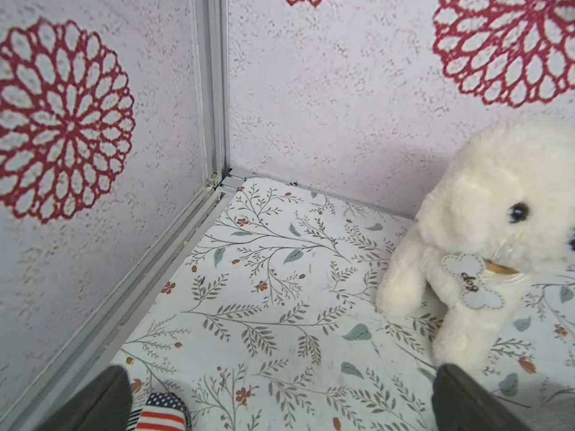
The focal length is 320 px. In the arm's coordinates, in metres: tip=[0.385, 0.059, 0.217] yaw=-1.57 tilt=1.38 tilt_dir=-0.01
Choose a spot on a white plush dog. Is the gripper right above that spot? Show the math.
White plush dog: pixel (495, 232)
Where the gripper would land: below the picture
Gap right in the picture ≈ 0.147 m
Gap up in the picture ≈ 0.120 m
Picture right, in the arm's axes = (cos(yaw), sin(yaw)) = (cos(-1.57), sin(-1.57)) = (0.001, -1.000)
Picture up, in the arm's axes = (-sin(yaw), cos(yaw)) = (1.000, 0.001)
Move = gap right × picture right + gap up × picture up = 0.147 × (0.001, -1.000) + 0.120 × (1.000, 0.001) = (0.120, -0.147) m
Goal = tip + move = (0.385, 0.059) + (0.120, -0.147) = (0.505, -0.088) m
Distance to move = √(0.120² + (-0.147)²) = 0.190 m
Lined up (within 0.02 m)? 0.190 ≥ 0.02, so no
